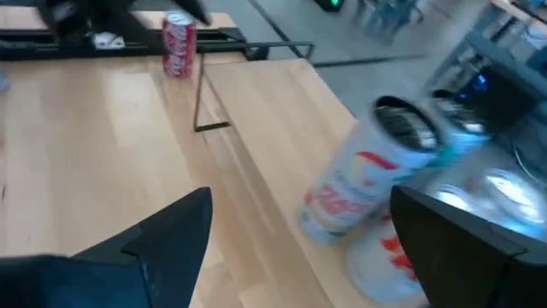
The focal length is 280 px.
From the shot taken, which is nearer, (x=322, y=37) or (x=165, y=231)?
(x=165, y=231)

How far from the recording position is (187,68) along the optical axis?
0.593m

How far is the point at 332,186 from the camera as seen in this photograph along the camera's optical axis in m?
0.240

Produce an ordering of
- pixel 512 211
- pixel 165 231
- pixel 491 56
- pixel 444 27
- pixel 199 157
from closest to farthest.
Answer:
pixel 165 231 → pixel 512 211 → pixel 199 157 → pixel 491 56 → pixel 444 27

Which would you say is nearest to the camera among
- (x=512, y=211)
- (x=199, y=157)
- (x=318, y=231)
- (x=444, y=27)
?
(x=512, y=211)

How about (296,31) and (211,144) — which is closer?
(211,144)

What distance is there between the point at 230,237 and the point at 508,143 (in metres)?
2.905

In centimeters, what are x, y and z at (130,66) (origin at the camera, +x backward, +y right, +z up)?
(-58.6, -30.2, 18.5)

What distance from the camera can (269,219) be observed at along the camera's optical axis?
45.5 cm

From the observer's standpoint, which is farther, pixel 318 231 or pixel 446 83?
pixel 446 83

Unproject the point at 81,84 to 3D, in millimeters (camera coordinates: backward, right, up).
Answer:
(-520, -362, 130)

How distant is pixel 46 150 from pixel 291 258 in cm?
40.9

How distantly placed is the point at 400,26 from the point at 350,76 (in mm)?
1765

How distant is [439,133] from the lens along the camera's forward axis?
0.204m

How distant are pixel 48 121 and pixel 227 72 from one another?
30.9 cm

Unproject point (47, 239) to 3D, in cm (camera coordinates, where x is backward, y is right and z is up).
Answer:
(-35.0, -28.7, -10.9)

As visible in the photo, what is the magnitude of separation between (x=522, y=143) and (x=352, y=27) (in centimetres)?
201.3

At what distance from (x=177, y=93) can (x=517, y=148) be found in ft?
9.646

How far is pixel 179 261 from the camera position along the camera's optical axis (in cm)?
7.7

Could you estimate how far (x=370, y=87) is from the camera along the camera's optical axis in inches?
98.49

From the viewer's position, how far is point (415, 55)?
3.192 metres

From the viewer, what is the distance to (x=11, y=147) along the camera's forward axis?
1.347ft

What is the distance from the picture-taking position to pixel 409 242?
9.3 cm
